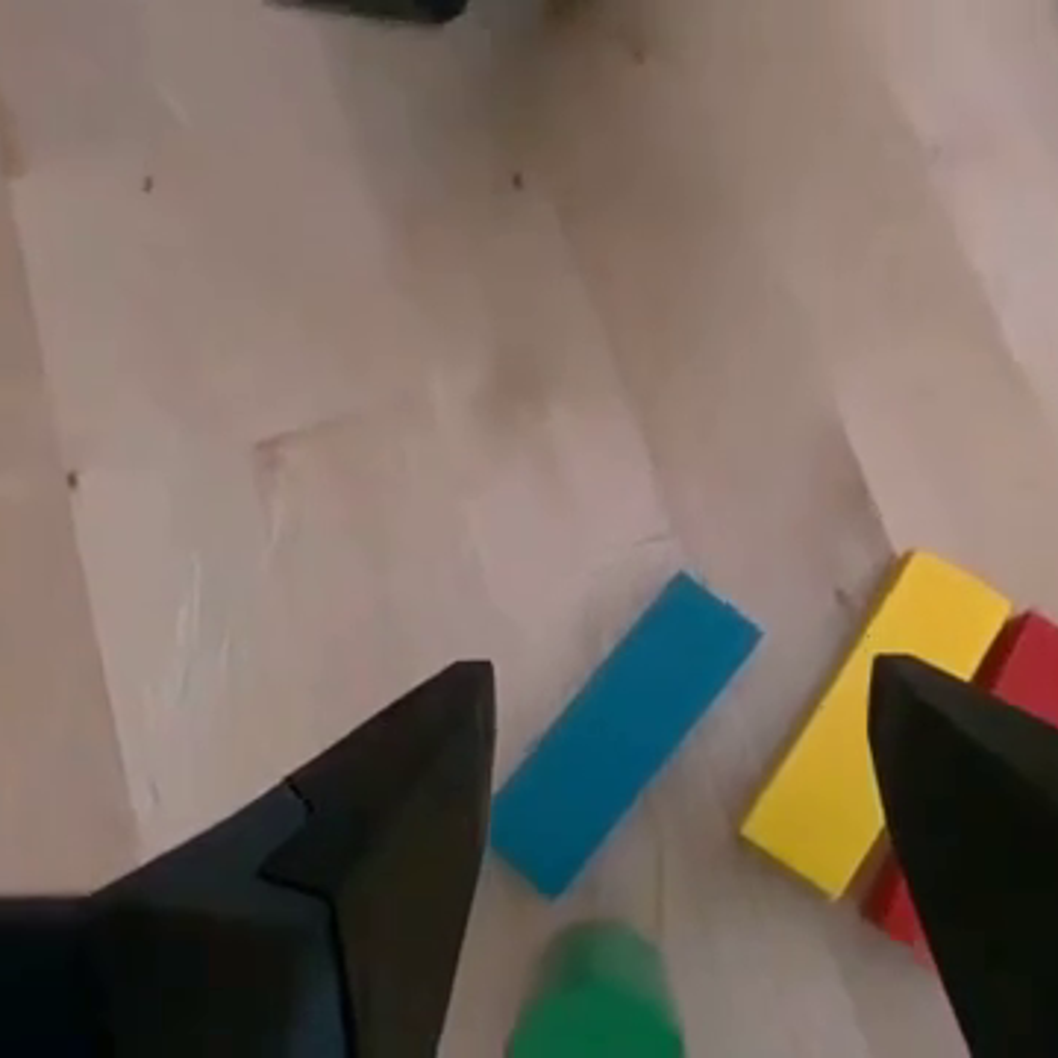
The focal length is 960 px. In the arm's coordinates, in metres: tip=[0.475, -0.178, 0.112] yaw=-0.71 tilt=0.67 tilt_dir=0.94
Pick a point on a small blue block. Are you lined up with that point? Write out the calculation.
Small blue block: at (601, 753)
Spot straight below the gripper: (675, 758)
Gap right in the picture ≈ -0.016 m
Gap up in the picture ≈ 0.001 m
Picture right, in the arm's axes = (cos(yaw), sin(yaw)) = (cos(-0.71), sin(-0.71)) = (0.758, -0.652)
Picture up, in the arm's axes = (-sin(yaw), cos(yaw)) = (0.652, 0.758)
Move = gap right × picture right + gap up × picture up = -0.016 × (0.758, -0.652) + 0.001 × (0.652, 0.758) = (-0.011, 0.011) m
Goal = tip + move = (0.475, -0.178) + (-0.011, 0.011) = (0.464, -0.167) m
Distance to move = √((-0.011)² + 0.011²) = 0.016 m
Lined up (within 0.02 m)? 0.016 < 0.02, so yes
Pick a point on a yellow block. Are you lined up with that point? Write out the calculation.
Yellow block: at (815, 818)
Spot straight below the gripper: (675, 758)
Gap right in the picture ≈ 0.028 m
Gap up in the picture ≈ -0.011 m
Picture right, in the arm's axes = (cos(yaw), sin(yaw)) = (cos(-0.71), sin(-0.71)) = (0.758, -0.652)
Picture up, in the arm's axes = (-sin(yaw), cos(yaw)) = (0.652, 0.758)
Move = gap right × picture right + gap up × picture up = 0.028 × (0.758, -0.652) + (-0.011) × (0.652, 0.758) = (0.014, -0.027) m
Goal = tip + move = (0.475, -0.178) + (0.014, -0.027) = (0.489, -0.205) m
Distance to move = √(0.014² + (-0.027)²) = 0.030 m
Lined up (within 0.02 m)? 0.030 ≥ 0.02, so no
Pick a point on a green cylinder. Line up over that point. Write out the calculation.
Green cylinder: at (601, 1012)
Spot straight below the gripper: (675, 758)
Gap right in the picture ≈ -0.013 m
Gap up in the picture ≈ -0.042 m
Picture right, in the arm's axes = (cos(yaw), sin(yaw)) = (cos(-0.71), sin(-0.71)) = (0.758, -0.652)
Picture up, in the arm's axes = (-sin(yaw), cos(yaw)) = (0.652, 0.758)
Move = gap right × picture right + gap up × picture up = -0.013 × (0.758, -0.652) + (-0.042) × (0.652, 0.758) = (-0.037, -0.023) m
Goal = tip + move = (0.475, -0.178) + (-0.037, -0.023) = (0.438, -0.201) m
Distance to move = √((-0.037)² + (-0.023)²) = 0.044 m
Lined up to begin with (within 0.02 m)? 0.044 ≥ 0.02, so no
